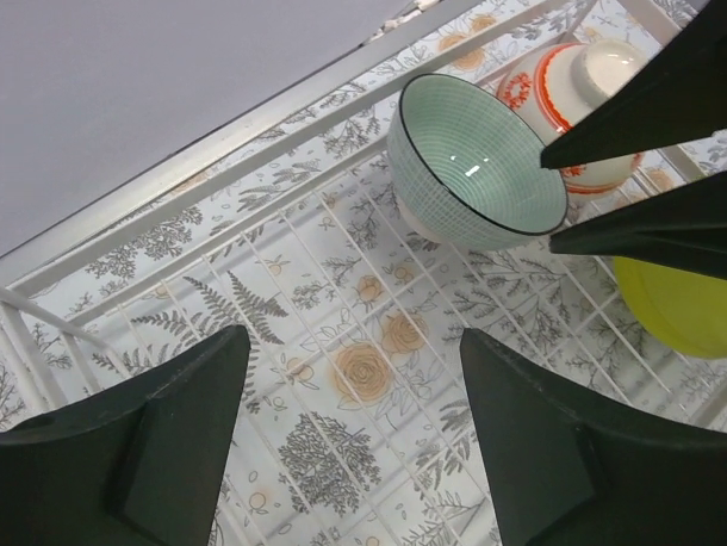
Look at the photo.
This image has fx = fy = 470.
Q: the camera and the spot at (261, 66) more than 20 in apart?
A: Nope
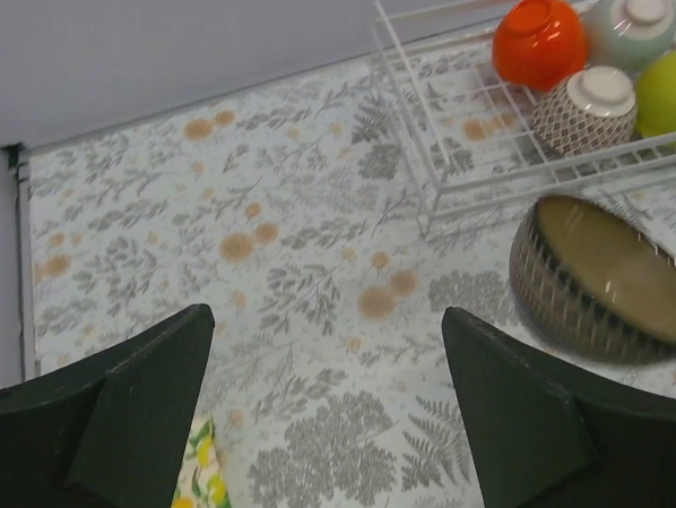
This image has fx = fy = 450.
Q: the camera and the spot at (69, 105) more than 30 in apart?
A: Nope
